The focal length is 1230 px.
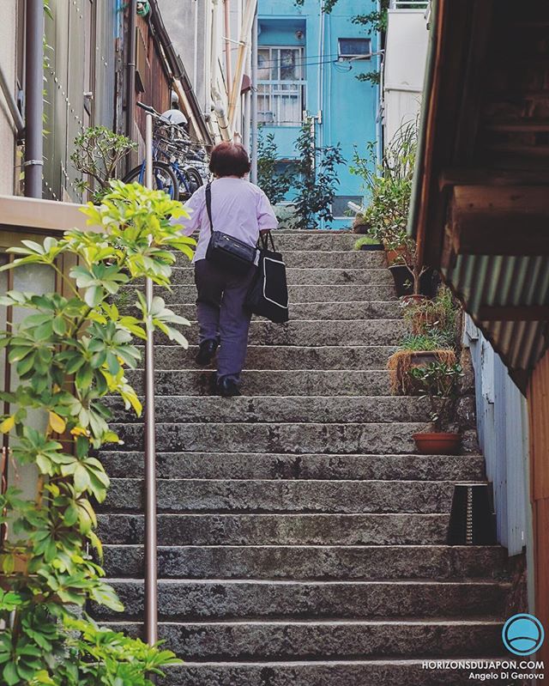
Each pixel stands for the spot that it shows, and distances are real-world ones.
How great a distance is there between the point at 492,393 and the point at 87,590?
11.1 feet

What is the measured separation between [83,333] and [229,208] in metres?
4.39

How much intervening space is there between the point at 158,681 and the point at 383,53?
13.9 metres

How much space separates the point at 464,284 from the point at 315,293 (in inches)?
196

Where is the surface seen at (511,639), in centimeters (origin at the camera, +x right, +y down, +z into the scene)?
(101, 126, 523)

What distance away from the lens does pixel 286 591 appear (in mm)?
5668

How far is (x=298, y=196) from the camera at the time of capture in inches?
674

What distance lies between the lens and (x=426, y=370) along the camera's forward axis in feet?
24.1

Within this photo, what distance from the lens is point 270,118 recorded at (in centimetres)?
2398

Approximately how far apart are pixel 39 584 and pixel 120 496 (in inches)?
111

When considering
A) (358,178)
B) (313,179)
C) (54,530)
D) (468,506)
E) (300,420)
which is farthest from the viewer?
(358,178)

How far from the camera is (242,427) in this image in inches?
280

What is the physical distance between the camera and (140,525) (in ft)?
20.1

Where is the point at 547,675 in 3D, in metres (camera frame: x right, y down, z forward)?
(1.06, 1.28, 4.75)

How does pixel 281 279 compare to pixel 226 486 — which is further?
pixel 281 279

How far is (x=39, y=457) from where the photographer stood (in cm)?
358

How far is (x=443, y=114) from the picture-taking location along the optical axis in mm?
3682

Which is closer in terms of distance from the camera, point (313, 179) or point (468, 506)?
point (468, 506)

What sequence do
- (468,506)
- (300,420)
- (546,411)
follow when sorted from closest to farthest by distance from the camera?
(546,411) → (468,506) → (300,420)

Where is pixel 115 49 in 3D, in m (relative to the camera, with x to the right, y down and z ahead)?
(-1.62, -2.99, 12.51)

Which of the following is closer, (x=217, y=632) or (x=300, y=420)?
(x=217, y=632)

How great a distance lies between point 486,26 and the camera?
11.3 feet

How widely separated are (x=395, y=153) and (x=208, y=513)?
5287mm
